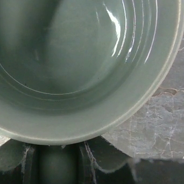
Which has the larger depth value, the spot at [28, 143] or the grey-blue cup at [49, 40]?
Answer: The grey-blue cup at [49, 40] lies farther out.
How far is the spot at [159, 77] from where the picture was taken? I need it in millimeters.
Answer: It's about 95 millimeters away.
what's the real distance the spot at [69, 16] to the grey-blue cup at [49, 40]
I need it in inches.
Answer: Best guess: 0.8 inches.
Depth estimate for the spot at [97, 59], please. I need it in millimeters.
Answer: 156 millimeters or so.
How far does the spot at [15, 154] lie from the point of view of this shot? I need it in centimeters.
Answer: Roughly 7.6 centimeters from the viewpoint.
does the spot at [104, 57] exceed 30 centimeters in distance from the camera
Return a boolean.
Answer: false
